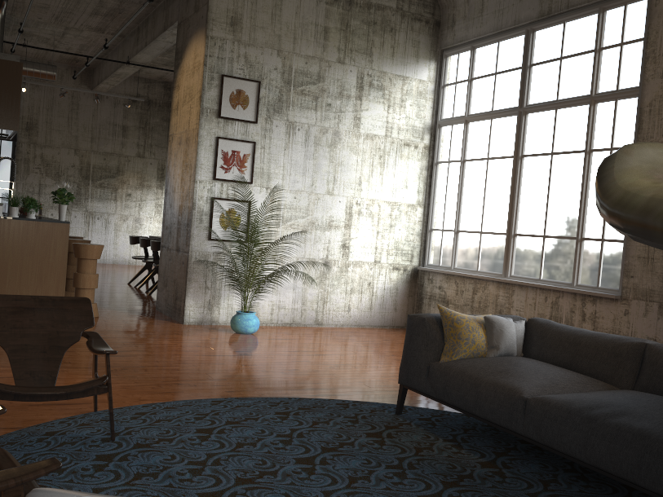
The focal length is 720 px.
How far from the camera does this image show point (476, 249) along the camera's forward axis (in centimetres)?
1024

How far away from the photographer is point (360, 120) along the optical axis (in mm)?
10694

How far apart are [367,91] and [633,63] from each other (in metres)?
3.87

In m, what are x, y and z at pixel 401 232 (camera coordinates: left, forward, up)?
(-1.08, 11.14, 0.24)

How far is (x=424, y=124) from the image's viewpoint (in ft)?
36.8

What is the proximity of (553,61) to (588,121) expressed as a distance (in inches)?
43.0

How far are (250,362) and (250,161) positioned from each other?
3466 mm

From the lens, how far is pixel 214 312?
32.2 ft

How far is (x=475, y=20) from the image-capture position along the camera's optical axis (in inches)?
413

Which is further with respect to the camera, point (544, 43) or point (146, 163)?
point (146, 163)

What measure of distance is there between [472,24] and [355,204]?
10.2 ft

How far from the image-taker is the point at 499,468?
15.0 feet

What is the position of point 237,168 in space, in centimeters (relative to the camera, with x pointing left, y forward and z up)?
(128, 983, 109)

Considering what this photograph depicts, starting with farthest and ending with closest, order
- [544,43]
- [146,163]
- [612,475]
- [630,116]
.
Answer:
[146,163], [544,43], [630,116], [612,475]

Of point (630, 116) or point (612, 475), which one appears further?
point (630, 116)

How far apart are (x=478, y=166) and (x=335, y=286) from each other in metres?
2.68

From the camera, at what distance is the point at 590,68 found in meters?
8.62

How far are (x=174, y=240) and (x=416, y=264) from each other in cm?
373

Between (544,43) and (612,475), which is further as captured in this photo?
(544,43)

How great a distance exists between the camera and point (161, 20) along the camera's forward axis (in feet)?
42.7

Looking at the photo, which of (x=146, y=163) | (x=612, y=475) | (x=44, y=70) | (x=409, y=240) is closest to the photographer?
(x=612, y=475)

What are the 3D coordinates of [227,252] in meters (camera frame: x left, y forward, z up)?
(1.33, 9.19, -0.05)

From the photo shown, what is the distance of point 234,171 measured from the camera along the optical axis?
9810mm
